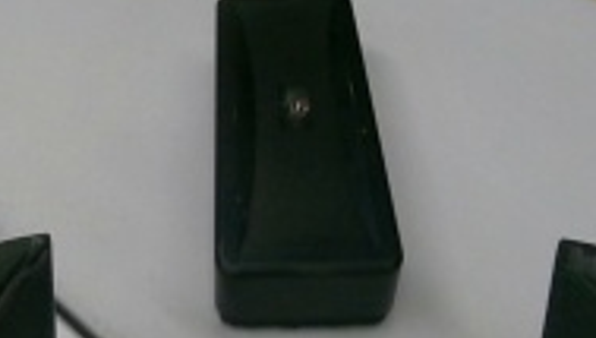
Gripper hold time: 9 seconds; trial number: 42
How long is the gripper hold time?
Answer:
9 seconds
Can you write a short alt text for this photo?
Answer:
A black, box-shaped object lies on a pale grey surface between two dark gripper fingers.
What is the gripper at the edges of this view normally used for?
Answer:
It is used for grasping and holding objects.
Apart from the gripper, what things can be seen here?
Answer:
There is a black box-like object with a small shiny spot on top, a thin dark line like a cable, and a plain pale surface.
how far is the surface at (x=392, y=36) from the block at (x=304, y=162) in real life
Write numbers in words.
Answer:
Four inches
